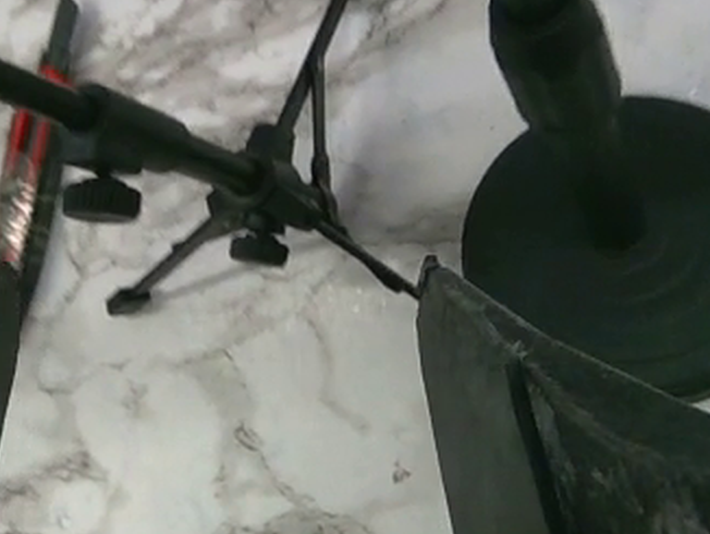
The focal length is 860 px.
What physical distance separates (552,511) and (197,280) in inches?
12.27

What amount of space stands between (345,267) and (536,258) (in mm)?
83

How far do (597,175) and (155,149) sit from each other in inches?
5.04

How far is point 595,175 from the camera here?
255mm

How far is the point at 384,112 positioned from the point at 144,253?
13.4 centimetres

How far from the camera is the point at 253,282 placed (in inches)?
14.88

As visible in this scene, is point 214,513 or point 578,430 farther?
point 214,513

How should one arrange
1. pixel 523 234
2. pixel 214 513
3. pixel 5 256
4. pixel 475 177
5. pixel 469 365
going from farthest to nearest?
pixel 5 256
pixel 214 513
pixel 475 177
pixel 523 234
pixel 469 365

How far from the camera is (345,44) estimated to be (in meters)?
0.373

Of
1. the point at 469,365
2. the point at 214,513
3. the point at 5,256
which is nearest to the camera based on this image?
the point at 469,365

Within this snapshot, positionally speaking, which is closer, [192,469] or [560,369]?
[560,369]

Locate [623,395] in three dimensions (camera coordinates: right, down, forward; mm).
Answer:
(28, 13, 96)

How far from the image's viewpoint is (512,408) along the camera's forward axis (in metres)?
0.102

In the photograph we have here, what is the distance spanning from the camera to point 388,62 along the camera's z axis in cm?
36.4

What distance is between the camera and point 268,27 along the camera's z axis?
1.278 ft

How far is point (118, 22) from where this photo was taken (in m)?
0.425

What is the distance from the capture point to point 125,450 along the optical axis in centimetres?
39.4

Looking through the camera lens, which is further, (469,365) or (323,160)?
(323,160)

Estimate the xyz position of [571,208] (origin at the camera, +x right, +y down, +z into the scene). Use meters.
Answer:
(0.076, -0.021, 0.314)

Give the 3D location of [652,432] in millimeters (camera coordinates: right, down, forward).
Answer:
(27, 15, 84)

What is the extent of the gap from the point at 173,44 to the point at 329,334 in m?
0.165

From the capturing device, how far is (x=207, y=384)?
15.01 inches

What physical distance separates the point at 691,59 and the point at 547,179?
68mm
